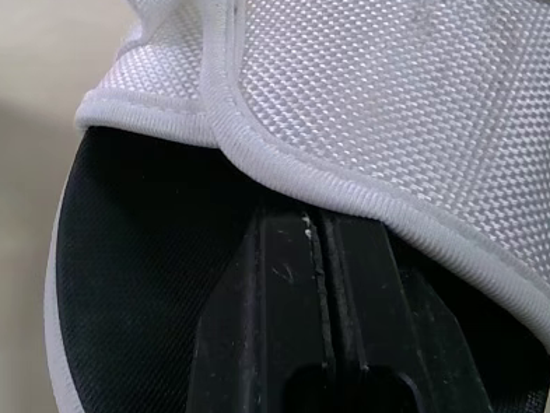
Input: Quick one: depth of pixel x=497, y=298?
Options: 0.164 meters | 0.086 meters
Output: 0.086 meters
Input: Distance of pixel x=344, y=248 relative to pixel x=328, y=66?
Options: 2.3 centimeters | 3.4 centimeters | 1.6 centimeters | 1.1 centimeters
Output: 3.4 centimeters
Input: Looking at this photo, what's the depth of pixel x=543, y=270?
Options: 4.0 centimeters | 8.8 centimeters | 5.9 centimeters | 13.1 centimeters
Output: 8.8 centimeters
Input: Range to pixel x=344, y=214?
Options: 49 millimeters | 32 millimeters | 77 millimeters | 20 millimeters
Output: 77 millimeters
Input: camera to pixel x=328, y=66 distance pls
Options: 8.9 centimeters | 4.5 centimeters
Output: 8.9 centimeters
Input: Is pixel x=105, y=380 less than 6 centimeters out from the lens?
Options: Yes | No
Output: No
